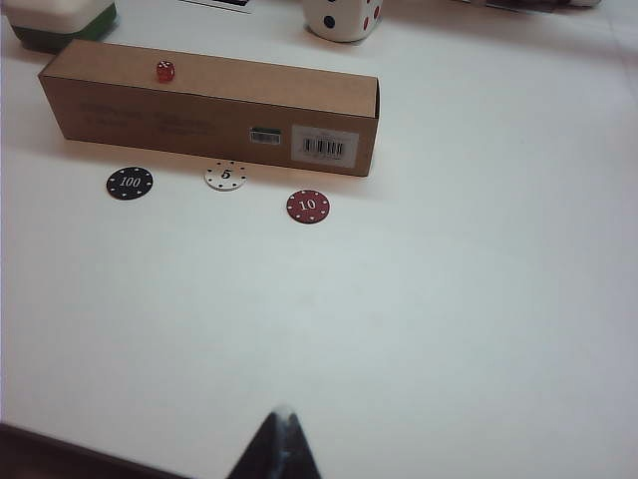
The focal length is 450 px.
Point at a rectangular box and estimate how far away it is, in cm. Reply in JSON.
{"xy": [199, 104], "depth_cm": 39.2}
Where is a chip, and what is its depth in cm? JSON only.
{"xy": [225, 175], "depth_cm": 42.0}
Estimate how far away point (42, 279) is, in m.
0.339
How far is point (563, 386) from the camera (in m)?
0.318
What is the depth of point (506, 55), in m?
0.601
